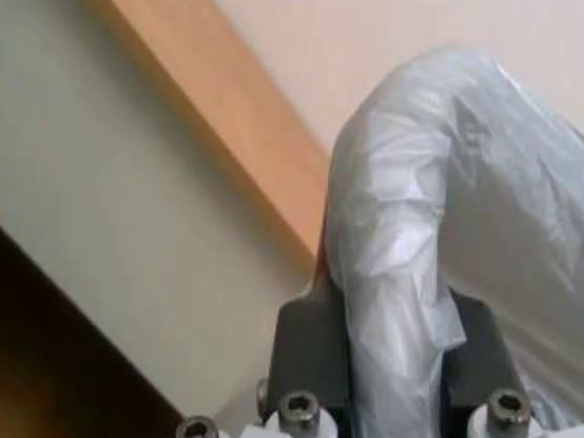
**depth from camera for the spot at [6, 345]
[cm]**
61.7cm

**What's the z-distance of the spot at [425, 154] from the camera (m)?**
0.107m

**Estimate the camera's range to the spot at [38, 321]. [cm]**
67.7cm

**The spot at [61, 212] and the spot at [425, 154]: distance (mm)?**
346mm

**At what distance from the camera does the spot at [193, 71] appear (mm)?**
406mm

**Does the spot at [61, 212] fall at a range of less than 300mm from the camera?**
No

